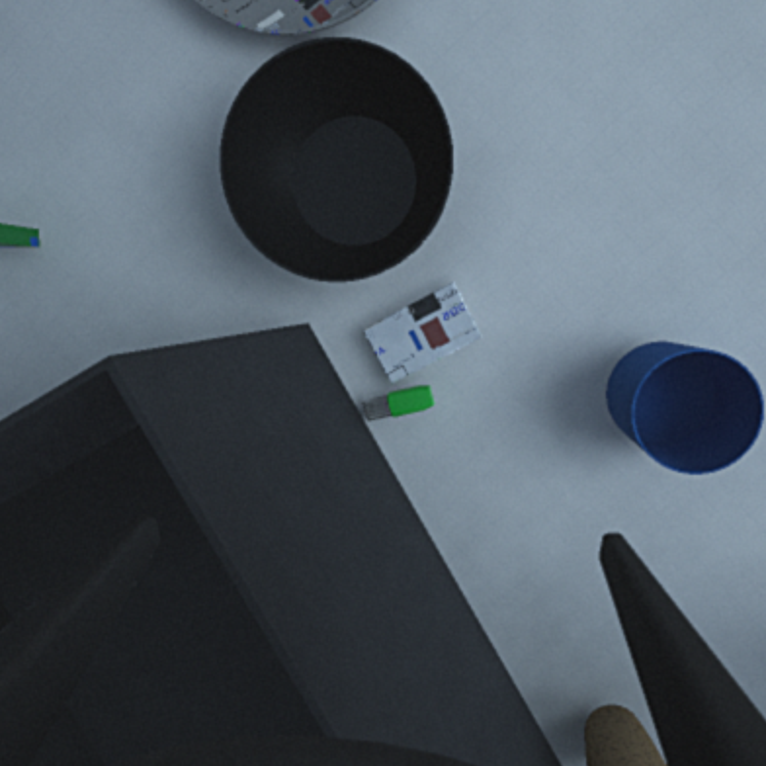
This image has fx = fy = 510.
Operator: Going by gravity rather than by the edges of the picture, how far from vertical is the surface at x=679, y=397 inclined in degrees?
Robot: 90 degrees
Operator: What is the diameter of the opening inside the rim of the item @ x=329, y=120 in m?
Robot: 0.112 metres
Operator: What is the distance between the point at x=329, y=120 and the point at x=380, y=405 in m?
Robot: 0.164 metres
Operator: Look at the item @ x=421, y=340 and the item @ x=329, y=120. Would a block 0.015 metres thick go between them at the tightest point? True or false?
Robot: true
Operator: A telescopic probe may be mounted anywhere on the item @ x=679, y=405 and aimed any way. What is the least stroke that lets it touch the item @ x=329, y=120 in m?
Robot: 0.125 metres
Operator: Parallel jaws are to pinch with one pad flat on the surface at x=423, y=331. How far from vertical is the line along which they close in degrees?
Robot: 0 degrees
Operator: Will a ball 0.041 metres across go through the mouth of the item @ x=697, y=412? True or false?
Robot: true
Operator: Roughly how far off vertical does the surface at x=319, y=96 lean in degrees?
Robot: 35 degrees
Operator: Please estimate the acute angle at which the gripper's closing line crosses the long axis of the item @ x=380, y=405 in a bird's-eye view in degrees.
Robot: 16 degrees
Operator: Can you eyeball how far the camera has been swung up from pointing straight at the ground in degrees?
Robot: 13 degrees
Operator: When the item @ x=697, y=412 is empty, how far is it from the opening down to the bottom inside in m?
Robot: 0.046 metres
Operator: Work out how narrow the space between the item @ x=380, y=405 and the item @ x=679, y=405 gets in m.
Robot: 0.099 metres
